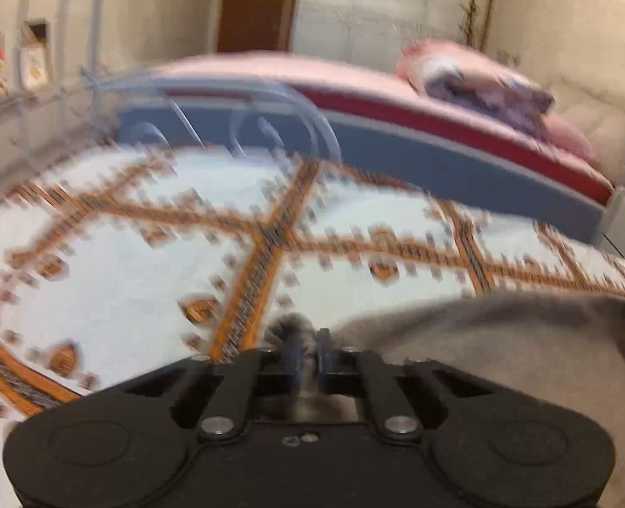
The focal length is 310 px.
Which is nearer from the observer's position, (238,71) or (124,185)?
(124,185)

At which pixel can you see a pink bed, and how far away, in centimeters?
(360, 86), 83.4 centimeters

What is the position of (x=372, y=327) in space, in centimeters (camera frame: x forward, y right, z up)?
(17.5, 3.5, -4.2)

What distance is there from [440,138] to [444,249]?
2.334ft

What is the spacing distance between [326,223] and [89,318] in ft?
0.721

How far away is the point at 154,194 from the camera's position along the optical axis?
0.288 m

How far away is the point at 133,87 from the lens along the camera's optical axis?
390mm

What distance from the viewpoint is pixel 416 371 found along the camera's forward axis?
8.5 cm

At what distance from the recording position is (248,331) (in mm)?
187

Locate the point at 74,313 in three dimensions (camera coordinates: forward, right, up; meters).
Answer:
(0.161, -0.159, -0.038)

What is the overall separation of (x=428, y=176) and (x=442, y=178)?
45 mm

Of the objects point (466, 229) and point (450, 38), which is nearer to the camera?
point (466, 229)

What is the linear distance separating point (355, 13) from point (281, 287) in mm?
3557

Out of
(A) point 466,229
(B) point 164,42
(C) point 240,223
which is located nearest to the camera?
(C) point 240,223

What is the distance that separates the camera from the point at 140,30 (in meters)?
1.870

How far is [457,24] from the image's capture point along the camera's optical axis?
8.029ft

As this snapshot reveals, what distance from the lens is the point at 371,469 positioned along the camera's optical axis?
1.85 inches

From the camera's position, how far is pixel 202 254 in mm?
232

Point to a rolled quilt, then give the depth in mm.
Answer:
(477, 82), 867 mm
